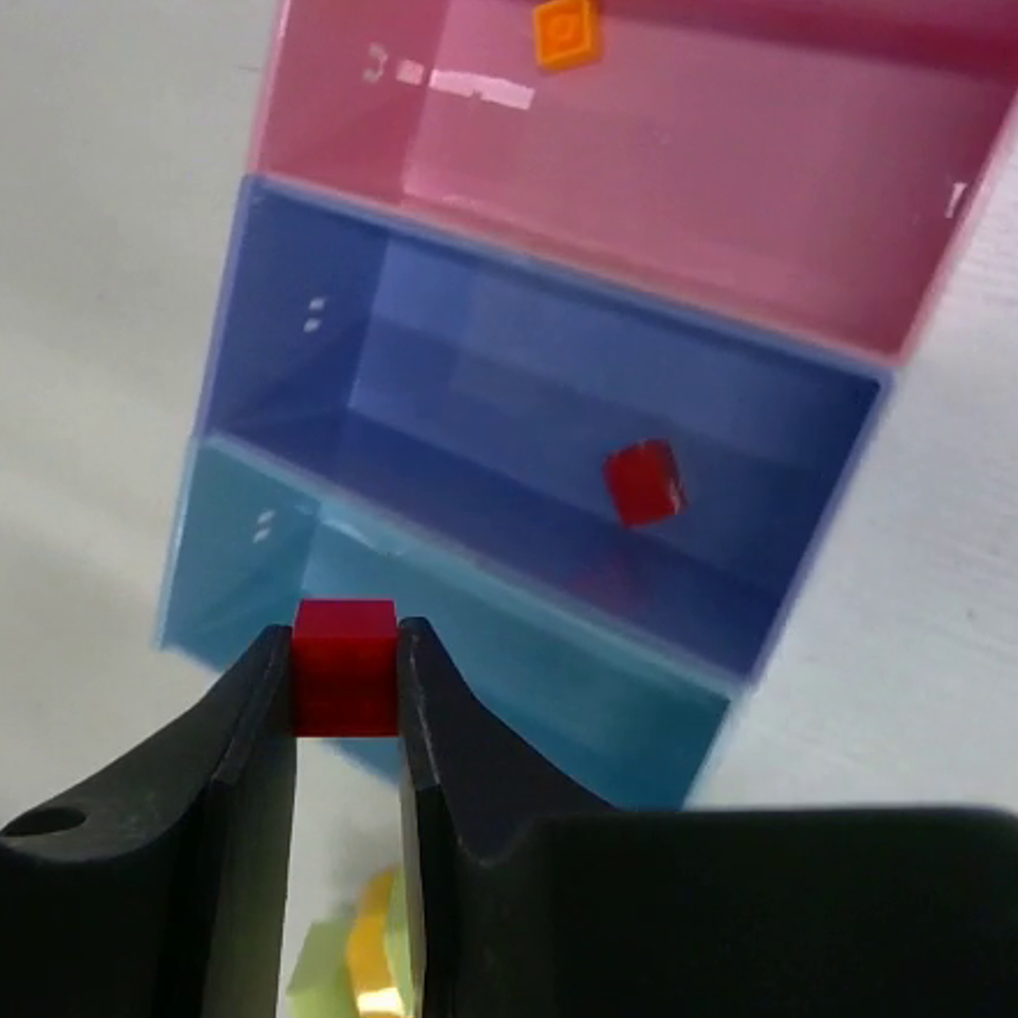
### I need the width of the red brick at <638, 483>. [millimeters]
21

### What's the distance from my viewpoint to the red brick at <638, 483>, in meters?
0.261

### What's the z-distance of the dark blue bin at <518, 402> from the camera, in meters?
0.290

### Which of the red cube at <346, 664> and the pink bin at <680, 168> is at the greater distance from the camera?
pink bin

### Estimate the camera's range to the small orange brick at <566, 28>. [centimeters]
25.4

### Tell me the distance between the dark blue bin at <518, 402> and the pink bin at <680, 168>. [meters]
0.081

